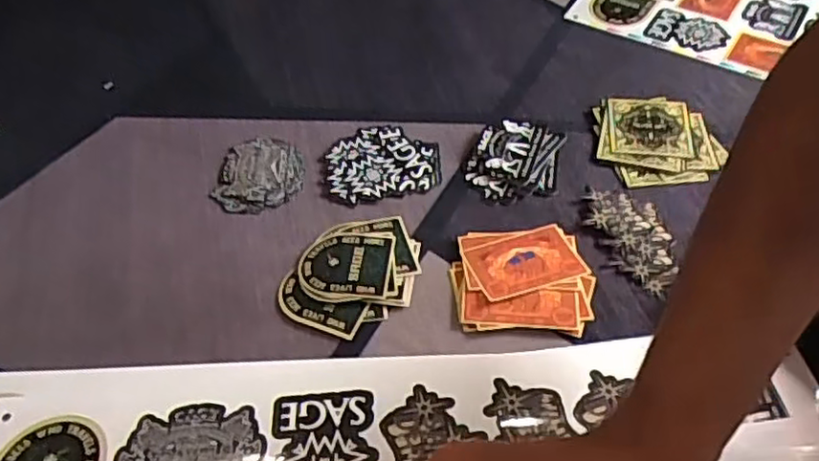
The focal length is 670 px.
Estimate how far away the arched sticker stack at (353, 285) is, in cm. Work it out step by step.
Endpoints: (280, 282), (414, 281)
True size ≈ 9.8 cm
Size in the image = sqrt((414 - 280)^2 + (282 - 281)^2) = 134 px
Distance = focal length * true size / size in the image = 670 * 9.8 / 134 = 49.0 cm
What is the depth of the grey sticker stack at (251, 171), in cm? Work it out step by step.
Endpoints: (217, 177), (305, 177)
True size ≈ 7.4 cm
Size in the image = 305 - 217 = 88 px
Distance = focal length * true size / size in the image = 670 * 7.4 / 88 = 56.3 cm
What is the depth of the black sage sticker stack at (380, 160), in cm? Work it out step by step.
Endpoints: (322, 173), (439, 152)
True size ≈ 10.1 cm
Size in the image = sqrt((439 - 322)^2 + (173 - 152)^2) = 119 px
Distance = focal length * true size / size in the image = 670 * 10.1 / 119 = 56.9 cm
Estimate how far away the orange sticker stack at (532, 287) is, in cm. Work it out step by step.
Endpoints: (451, 280), (596, 280)
True size ≈ 10.5 cm
Size in the image = 596 - 451 = 145 px
Distance = focal length * true size / size in the image = 670 * 10.5 / 145 = 48.5 cm
